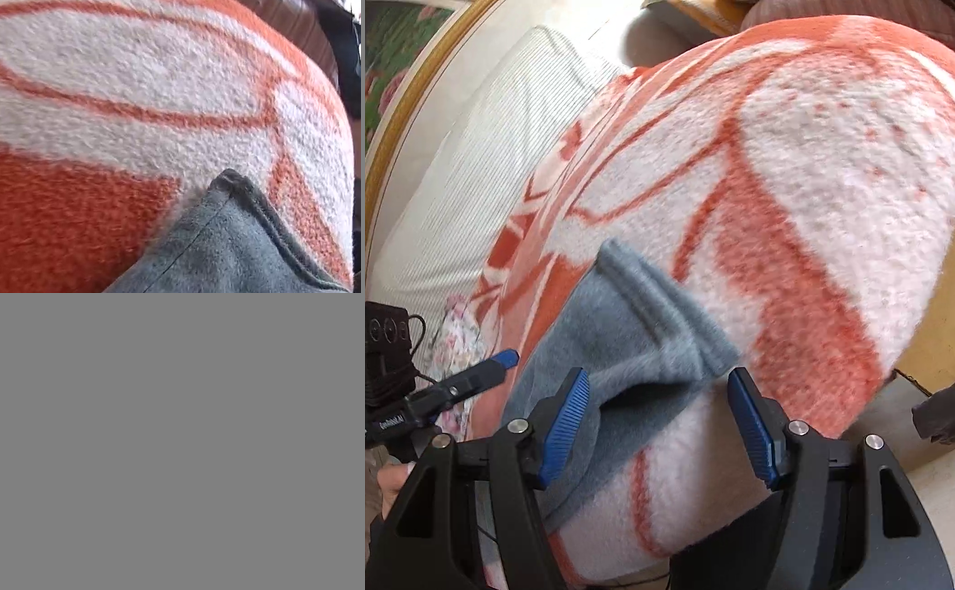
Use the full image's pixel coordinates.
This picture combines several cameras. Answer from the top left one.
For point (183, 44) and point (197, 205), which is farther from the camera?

Point (183, 44)

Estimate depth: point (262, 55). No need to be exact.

~36 centimeters

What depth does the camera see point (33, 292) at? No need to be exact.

~13 centimeters

